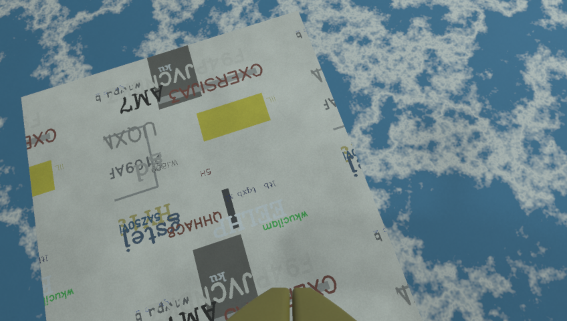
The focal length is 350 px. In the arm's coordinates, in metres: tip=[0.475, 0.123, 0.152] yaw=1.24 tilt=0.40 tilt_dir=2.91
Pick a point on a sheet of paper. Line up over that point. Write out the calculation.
Sheet of paper: pixel (205, 187)
Where the gripper would land: (296, 286)
Error right in the image ≈ -0.057 m
Error up in the image ≈ 0.060 m
Image right, in the arm's axes = (cos(yaw), sin(yaw)) = (cos(1.24), sin(1.24)) = (0.325, 0.946)
Image up, in the arm's axes = (-sin(yaw), cos(yaw)) = (-0.946, 0.325)
Move = error right × image right + error up × image up = -0.057 × (0.325, 0.946) + 0.060 × (-0.946, 0.325) = (-0.075, -0.034) m
Target = tip + move = (0.475, 0.123) + (-0.075, -0.034) = (0.400, 0.089) m
Distance to move = √((-0.075)² + (-0.034)²) = 0.082 m
Lined up before the move (within 0.02 m)? 0.082 ≥ 0.02, so no
